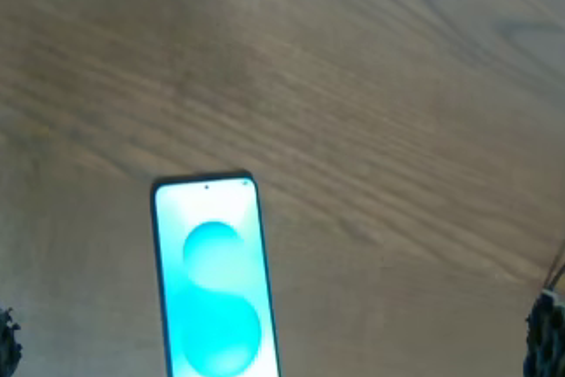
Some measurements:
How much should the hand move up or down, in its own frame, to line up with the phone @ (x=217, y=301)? down 0.188m
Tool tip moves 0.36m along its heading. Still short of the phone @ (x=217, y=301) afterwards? no
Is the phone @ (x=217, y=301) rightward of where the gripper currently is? no
